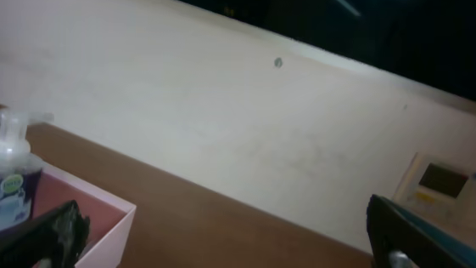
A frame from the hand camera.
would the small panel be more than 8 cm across nope
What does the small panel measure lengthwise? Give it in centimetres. around 8.2 cm
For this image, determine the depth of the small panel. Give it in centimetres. around 58.1 cm
